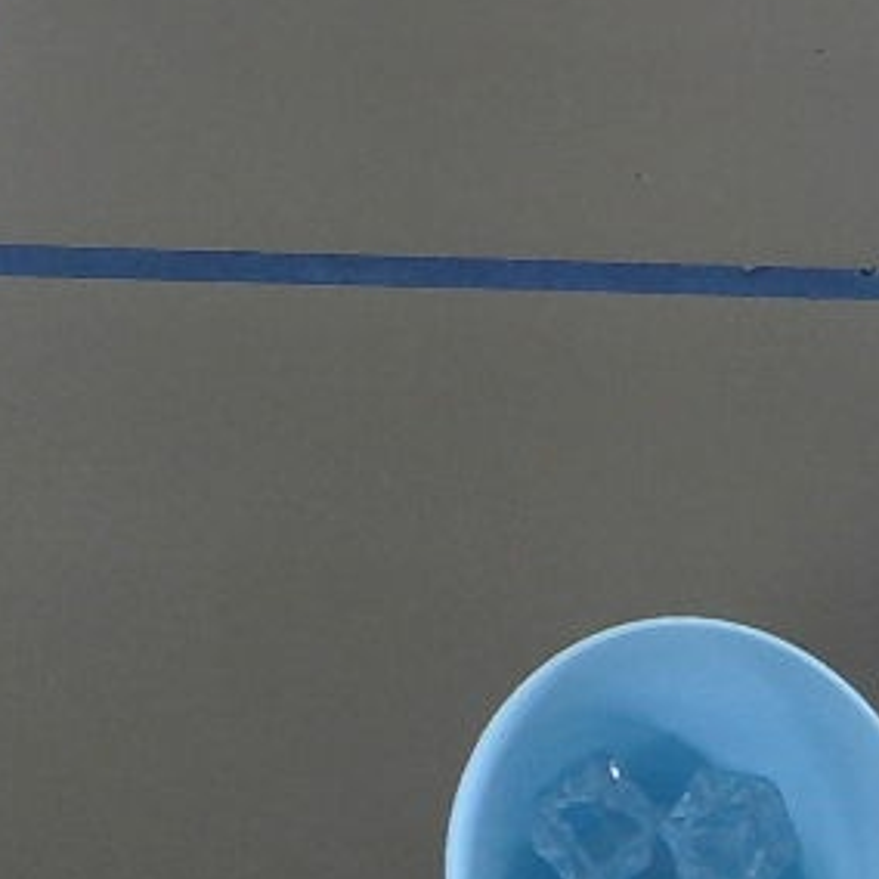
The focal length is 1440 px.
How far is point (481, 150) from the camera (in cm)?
40.5
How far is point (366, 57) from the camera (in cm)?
42.4
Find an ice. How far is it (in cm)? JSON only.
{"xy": [731, 837], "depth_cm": 27.4}
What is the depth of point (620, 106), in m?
0.414
